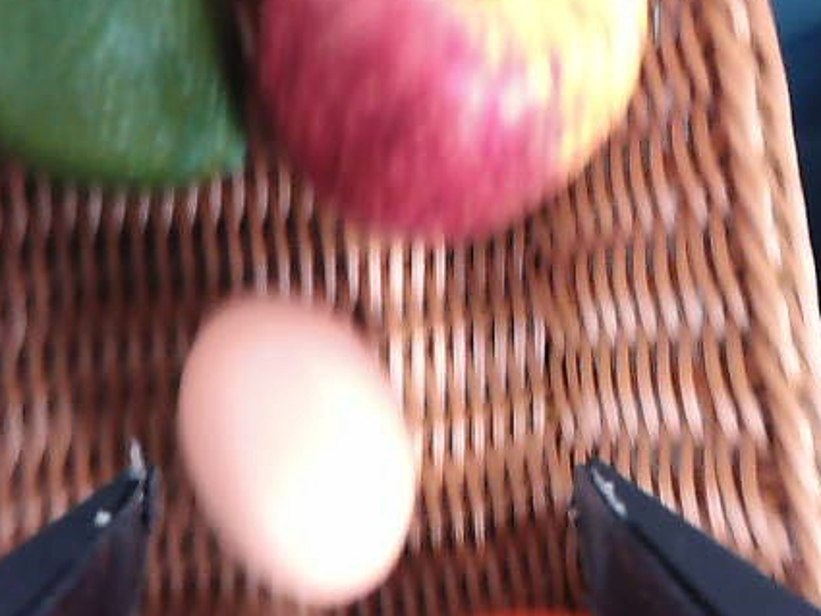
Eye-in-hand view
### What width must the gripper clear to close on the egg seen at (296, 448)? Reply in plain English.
I'd say 4.2 cm.

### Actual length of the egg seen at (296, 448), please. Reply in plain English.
My estimate is 6.0 cm.

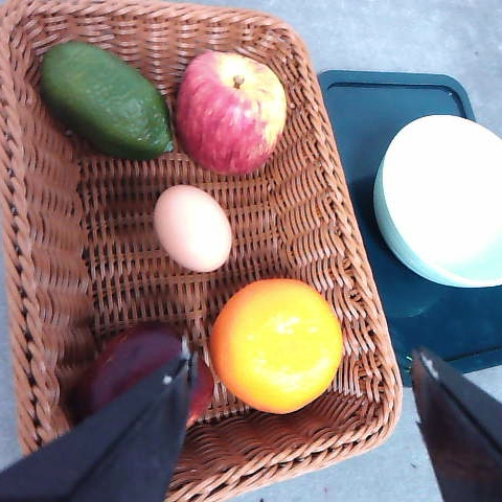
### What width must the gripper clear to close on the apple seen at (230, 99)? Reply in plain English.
I'd say 6.7 cm.

